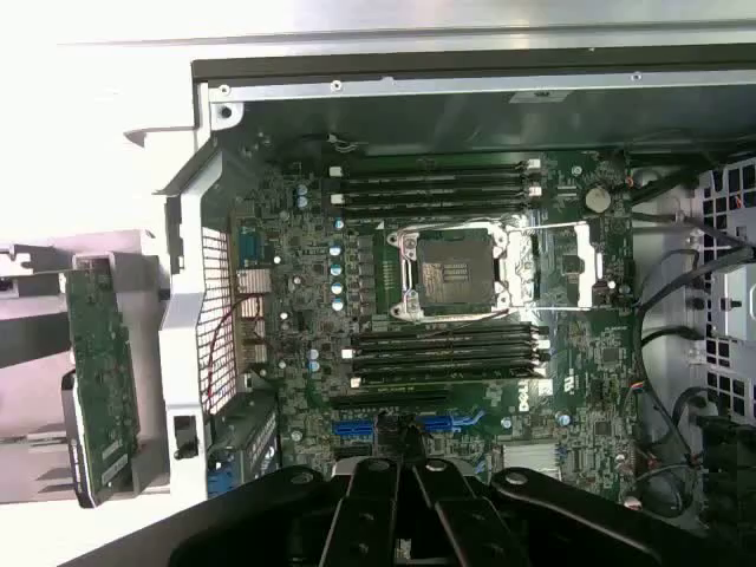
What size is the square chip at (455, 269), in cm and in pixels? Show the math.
Actual size ≈ 5.9 cm
Opposite edges: (418, 269), (494, 269)
Size in pixels = 494 - 418 = 76 px
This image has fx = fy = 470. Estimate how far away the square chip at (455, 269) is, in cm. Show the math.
Distance from the camera = focal length * actual size / size in pixels = 470 * 5.9 / 76 = 36.5 cm
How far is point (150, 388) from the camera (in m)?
0.371
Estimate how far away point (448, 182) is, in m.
0.357
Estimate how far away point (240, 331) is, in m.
0.333
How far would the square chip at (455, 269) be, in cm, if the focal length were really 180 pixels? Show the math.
Distance from the camera = focal length * actual size / size in pixels = 180 * 5.9 / 76 = 14.0 cm
